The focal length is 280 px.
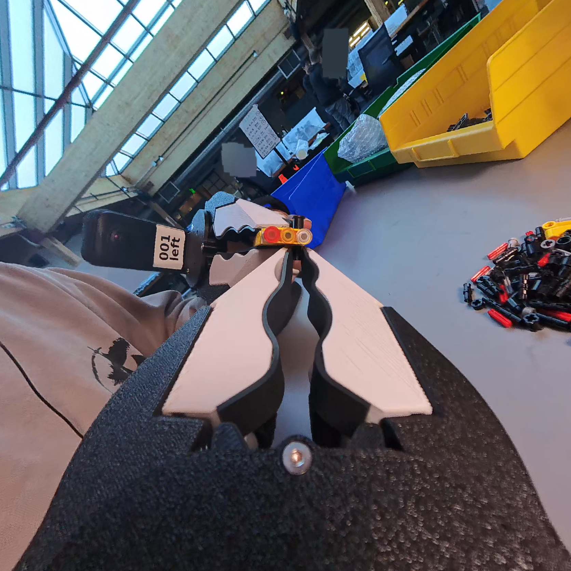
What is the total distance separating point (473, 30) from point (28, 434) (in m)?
0.68

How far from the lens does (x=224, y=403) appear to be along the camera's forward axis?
0.07 meters

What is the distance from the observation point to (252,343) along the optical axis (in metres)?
0.08

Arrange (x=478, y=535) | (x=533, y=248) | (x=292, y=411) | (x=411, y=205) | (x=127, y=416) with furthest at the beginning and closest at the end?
(x=411, y=205) > (x=292, y=411) > (x=533, y=248) > (x=127, y=416) > (x=478, y=535)

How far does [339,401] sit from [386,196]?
1.468ft

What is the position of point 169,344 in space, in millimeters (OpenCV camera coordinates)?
(-33, 17, 83)

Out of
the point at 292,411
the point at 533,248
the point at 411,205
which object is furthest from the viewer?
the point at 411,205

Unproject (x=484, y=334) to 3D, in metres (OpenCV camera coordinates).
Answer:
(0.127, 0.031, 0.168)

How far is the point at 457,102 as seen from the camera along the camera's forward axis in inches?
15.91

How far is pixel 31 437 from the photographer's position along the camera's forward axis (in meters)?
0.21

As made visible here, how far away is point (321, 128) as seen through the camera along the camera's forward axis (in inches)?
102.36

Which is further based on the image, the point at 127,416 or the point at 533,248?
the point at 533,248

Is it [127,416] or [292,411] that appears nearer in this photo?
[127,416]

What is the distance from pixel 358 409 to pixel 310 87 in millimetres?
4599

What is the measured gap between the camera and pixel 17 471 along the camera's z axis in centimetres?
19.4

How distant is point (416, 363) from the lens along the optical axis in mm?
74

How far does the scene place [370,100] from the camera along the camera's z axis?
3486 millimetres

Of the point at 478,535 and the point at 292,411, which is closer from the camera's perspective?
the point at 478,535

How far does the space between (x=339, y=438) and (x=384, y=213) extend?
32.4 centimetres

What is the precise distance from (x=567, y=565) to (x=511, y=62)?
1.068 feet

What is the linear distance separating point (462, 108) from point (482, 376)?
44.5 centimetres

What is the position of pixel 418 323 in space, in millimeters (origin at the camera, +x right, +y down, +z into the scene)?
(106, 30, 213)

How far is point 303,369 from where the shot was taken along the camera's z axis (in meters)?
0.28
